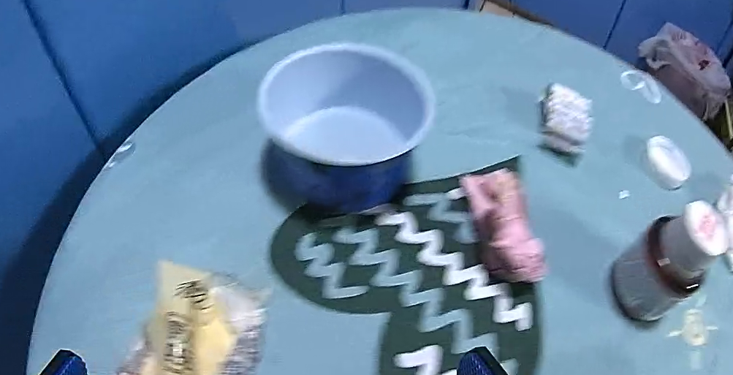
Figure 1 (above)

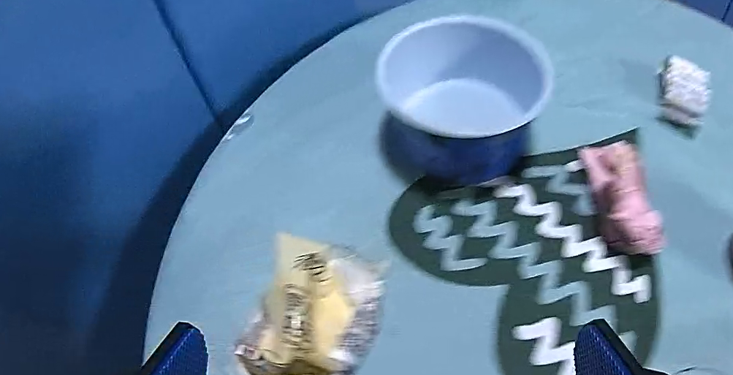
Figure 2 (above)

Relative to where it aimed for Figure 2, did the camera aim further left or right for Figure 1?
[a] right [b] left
a
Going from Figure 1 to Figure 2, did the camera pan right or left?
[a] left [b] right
a
